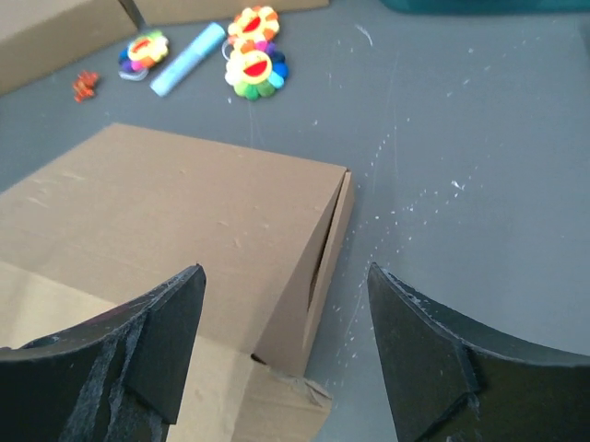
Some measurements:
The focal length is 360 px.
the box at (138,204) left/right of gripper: left
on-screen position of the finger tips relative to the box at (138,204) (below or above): below
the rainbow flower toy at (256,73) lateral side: left
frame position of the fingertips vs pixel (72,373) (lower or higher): higher
